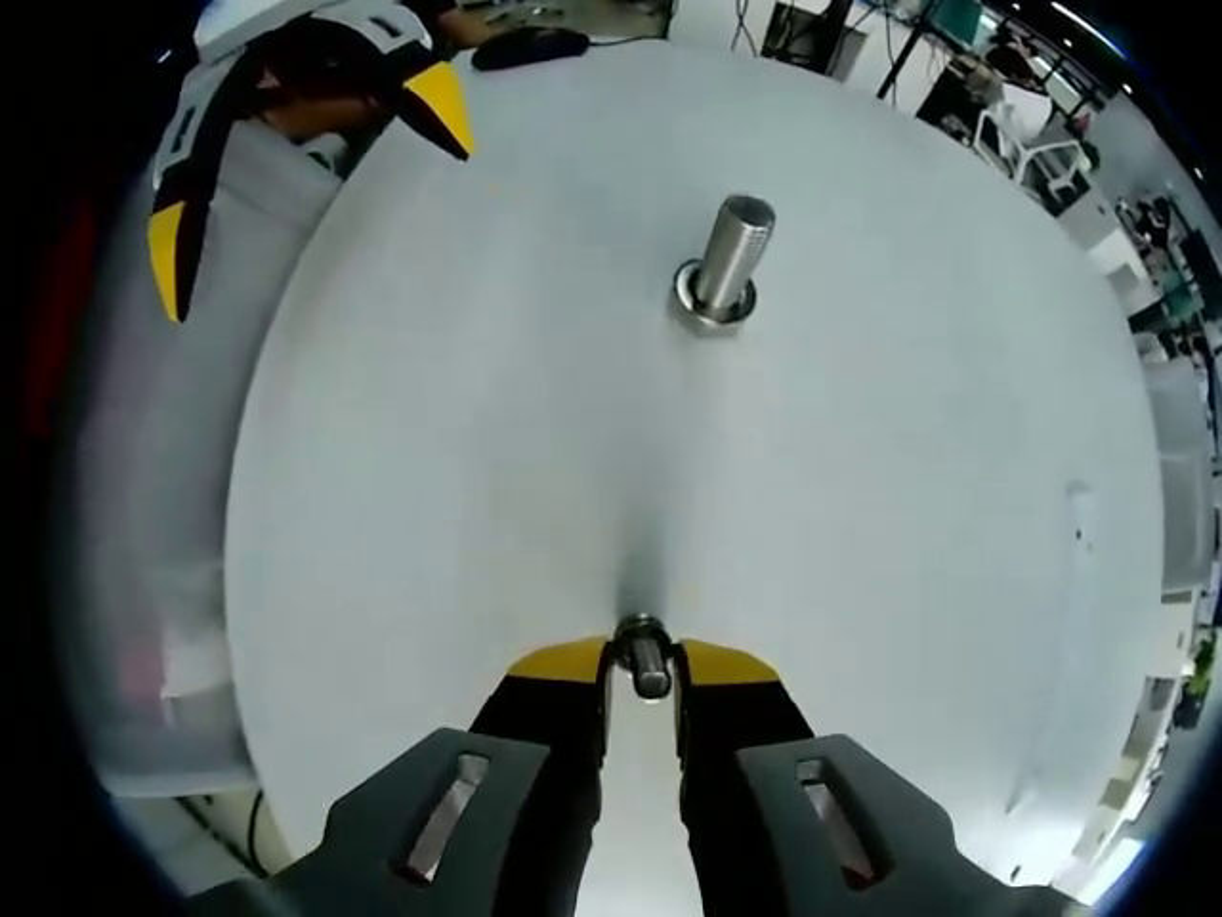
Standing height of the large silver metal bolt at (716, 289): 66 millimetres
